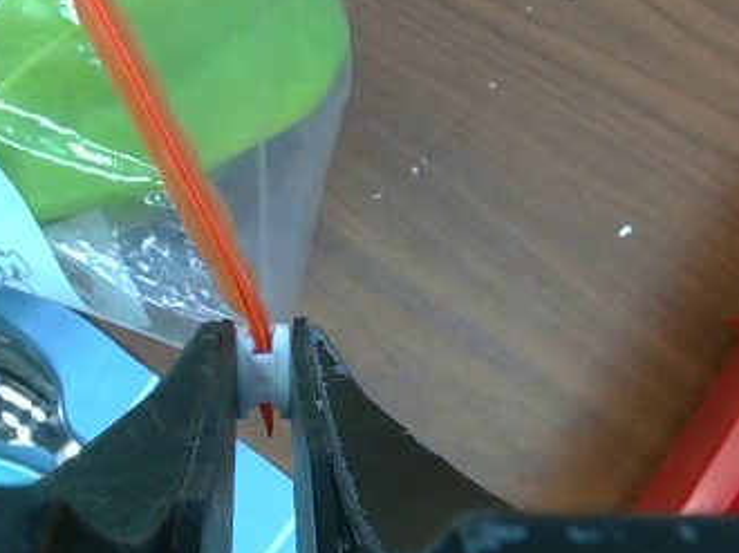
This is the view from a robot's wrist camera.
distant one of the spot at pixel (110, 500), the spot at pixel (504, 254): the spot at pixel (504, 254)
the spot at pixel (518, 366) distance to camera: 39 centimetres
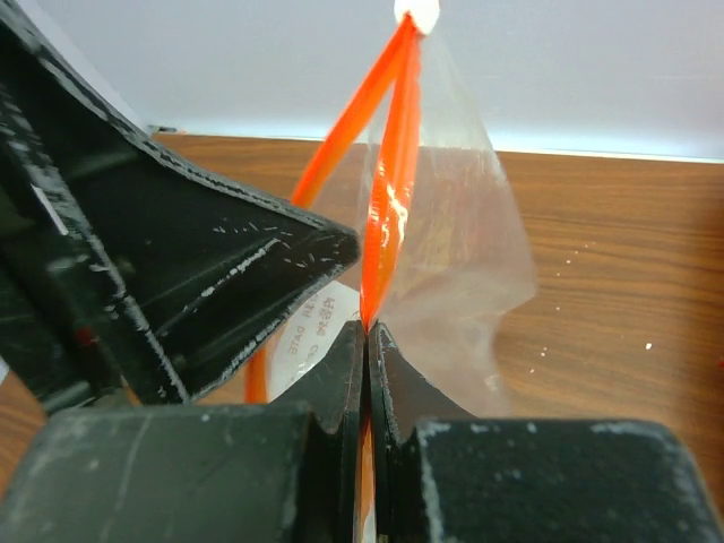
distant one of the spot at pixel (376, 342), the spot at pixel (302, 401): the spot at pixel (376, 342)
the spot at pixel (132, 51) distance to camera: 62 centimetres
